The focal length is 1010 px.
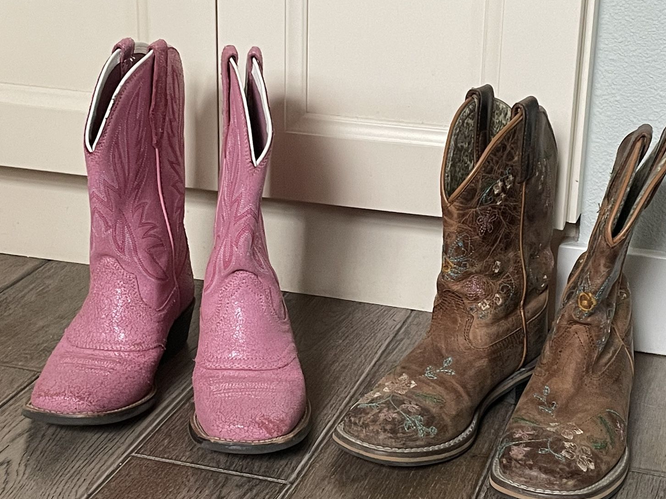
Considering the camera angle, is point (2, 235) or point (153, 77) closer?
point (153, 77)

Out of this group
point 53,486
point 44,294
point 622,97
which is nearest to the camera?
point 53,486

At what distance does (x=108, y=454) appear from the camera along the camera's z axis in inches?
43.7

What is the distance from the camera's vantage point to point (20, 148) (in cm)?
152

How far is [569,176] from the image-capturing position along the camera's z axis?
1312mm

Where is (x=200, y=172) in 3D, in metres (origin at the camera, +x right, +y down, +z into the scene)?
(-0.19, -0.11, 1.47)

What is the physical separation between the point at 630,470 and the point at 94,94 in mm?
724

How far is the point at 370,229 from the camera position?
147 centimetres

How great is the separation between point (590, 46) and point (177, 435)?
694mm

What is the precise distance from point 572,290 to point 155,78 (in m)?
0.55

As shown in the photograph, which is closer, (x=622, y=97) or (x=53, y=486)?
(x=53, y=486)

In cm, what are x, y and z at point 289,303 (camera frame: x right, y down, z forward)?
(-7, 8, 151)

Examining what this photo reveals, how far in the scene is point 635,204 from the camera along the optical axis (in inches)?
41.7

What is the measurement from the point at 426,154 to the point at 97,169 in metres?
0.45

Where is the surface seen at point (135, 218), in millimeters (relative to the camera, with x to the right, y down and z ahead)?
(-237, -38, 1209)

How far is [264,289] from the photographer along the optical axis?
1.17 metres

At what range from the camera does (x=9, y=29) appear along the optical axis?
148 centimetres

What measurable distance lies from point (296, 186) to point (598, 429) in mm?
571

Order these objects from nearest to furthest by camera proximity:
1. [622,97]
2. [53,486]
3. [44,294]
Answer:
[53,486], [622,97], [44,294]

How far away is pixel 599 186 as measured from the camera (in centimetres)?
134

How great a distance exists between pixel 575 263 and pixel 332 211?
0.37m

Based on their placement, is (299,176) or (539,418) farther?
(299,176)

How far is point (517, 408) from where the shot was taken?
3.65 ft
